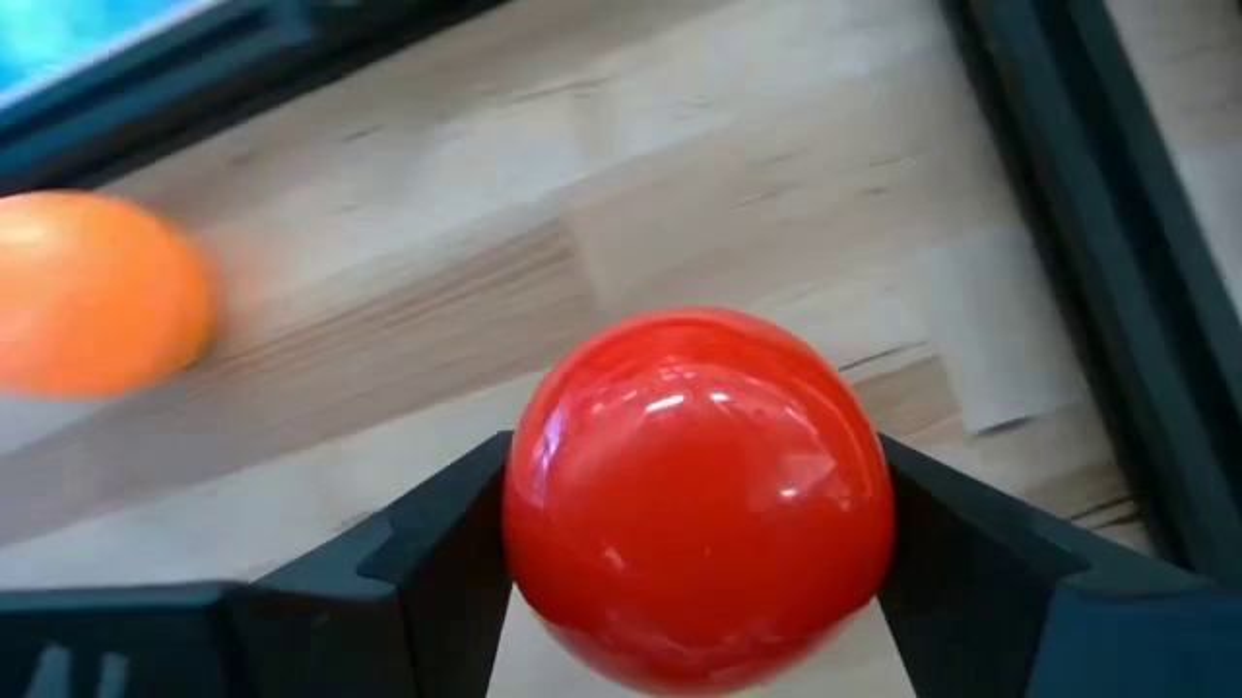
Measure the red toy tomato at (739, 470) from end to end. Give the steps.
True span ≈ 5.0 cm
Opposite edges: (530, 602), (854, 399)
Span in the image = √((854 - 530)² + (602 - 399)²) = 382 px
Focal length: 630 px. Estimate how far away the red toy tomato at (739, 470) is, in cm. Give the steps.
Depth = focal length · true span / span in the image = 630 · 5.0 / 382 = 8.2 cm
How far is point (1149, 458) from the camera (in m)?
0.127
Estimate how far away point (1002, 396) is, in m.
0.141
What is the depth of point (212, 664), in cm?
3.7
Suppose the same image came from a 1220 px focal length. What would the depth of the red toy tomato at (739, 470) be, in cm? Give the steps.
Depth = focal length · true span / span in the image = 1220 · 5.0 / 382 = 16.0 cm
